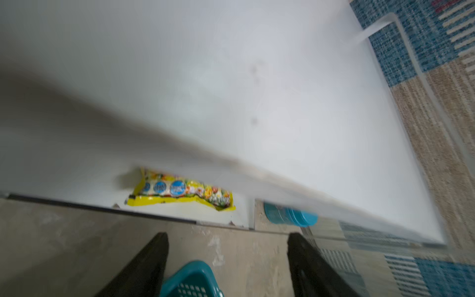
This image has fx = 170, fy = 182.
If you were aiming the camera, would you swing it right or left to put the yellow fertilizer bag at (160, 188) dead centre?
Left.
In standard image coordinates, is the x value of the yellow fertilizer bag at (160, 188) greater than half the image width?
No.
